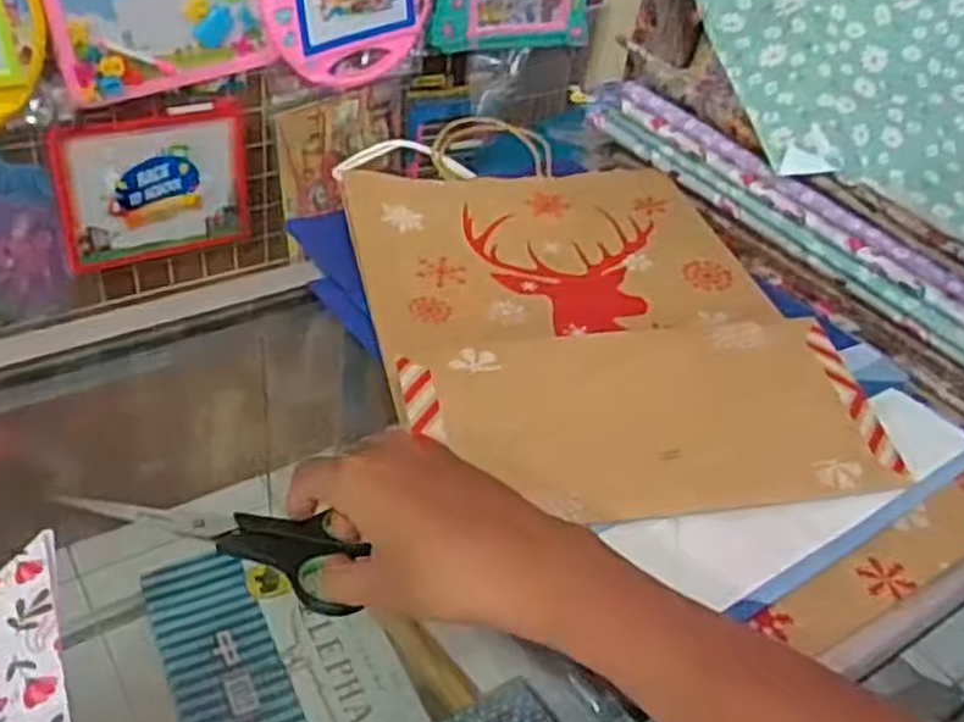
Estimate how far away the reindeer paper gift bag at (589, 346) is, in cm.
53.0
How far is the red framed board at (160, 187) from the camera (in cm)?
129.9
